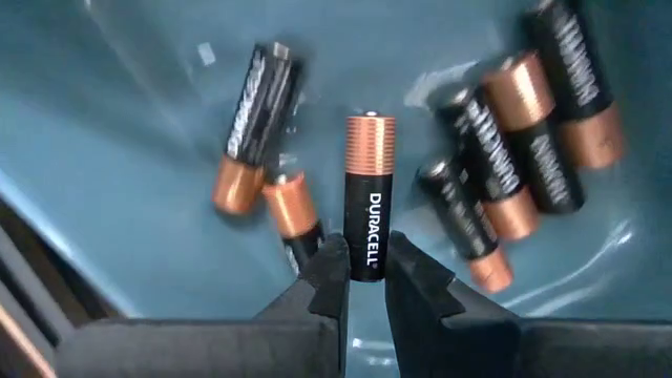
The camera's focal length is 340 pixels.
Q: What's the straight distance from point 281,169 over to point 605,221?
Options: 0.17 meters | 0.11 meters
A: 0.11 meters
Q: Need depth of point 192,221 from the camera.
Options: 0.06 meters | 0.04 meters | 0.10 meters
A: 0.10 meters
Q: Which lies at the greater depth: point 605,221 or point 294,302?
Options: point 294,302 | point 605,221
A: point 605,221
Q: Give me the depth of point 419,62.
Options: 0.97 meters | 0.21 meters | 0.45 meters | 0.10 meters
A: 0.10 meters
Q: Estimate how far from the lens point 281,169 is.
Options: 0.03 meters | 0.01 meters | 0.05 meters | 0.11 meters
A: 0.11 meters
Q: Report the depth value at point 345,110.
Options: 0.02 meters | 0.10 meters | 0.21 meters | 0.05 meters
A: 0.10 meters
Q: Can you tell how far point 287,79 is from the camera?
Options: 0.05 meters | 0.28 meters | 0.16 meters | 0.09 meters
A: 0.09 meters
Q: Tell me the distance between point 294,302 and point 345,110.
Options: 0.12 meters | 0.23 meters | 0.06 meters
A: 0.06 meters
